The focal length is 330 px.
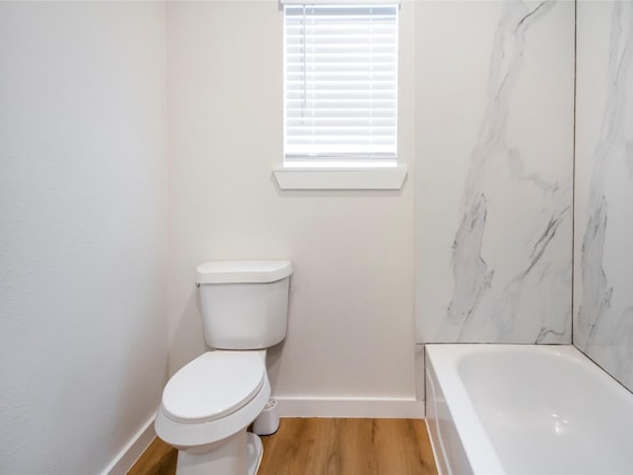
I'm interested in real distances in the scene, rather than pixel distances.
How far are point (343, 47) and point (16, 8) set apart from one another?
1.17 meters

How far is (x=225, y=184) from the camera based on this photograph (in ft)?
5.22

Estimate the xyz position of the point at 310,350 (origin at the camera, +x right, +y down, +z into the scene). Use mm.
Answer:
(-26, 560, 1626)

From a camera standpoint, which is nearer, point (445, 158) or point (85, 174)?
point (85, 174)

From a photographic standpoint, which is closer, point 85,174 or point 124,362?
point 85,174

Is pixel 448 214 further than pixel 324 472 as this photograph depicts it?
Yes

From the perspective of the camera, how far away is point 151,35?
4.78 feet

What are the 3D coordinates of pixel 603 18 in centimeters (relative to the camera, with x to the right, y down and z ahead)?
(109, -83, 122)

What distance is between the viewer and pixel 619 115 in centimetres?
114

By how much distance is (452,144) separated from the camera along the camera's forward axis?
1.48 meters

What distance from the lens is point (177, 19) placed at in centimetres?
156

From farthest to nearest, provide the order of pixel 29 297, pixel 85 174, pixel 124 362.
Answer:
pixel 124 362, pixel 85 174, pixel 29 297

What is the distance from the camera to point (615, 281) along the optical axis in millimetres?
1165

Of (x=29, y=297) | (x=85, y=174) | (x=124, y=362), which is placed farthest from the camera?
(x=124, y=362)

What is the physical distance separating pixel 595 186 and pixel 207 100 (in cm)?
171

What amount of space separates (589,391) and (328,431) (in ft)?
3.50

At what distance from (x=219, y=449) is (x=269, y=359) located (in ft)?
1.92

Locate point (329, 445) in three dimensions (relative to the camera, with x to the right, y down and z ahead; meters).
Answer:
(0.06, 0.89, 1.41)

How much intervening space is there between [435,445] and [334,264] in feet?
2.85

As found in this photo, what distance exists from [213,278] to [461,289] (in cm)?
112

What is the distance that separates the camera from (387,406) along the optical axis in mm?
1591

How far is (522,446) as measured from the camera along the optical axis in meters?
1.24

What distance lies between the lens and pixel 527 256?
146cm
